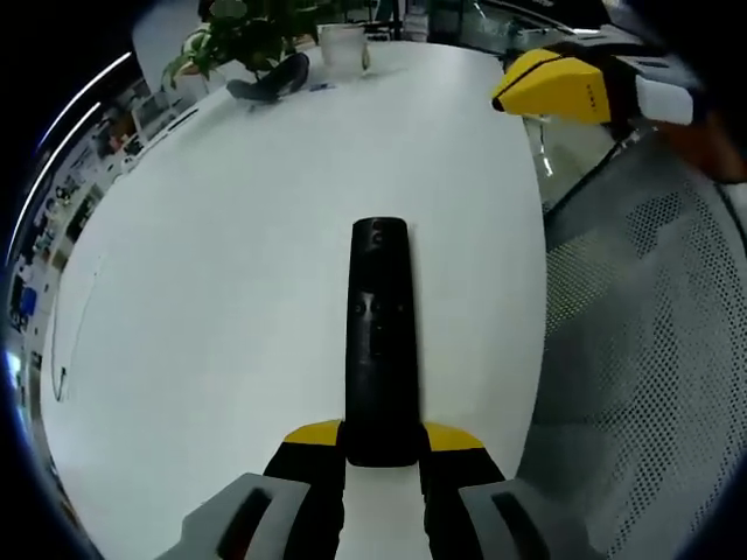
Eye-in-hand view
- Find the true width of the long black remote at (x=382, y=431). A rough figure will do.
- 4 centimeters, roughly.
